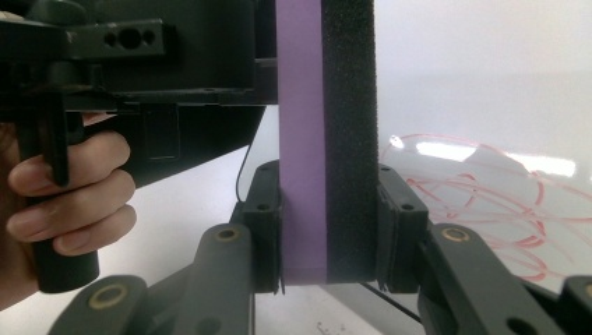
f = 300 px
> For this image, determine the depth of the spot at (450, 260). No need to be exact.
Around 6 centimeters
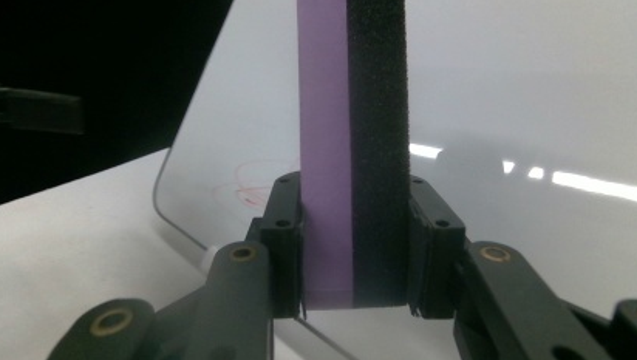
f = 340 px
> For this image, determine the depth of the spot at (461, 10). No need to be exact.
Around 20 centimeters
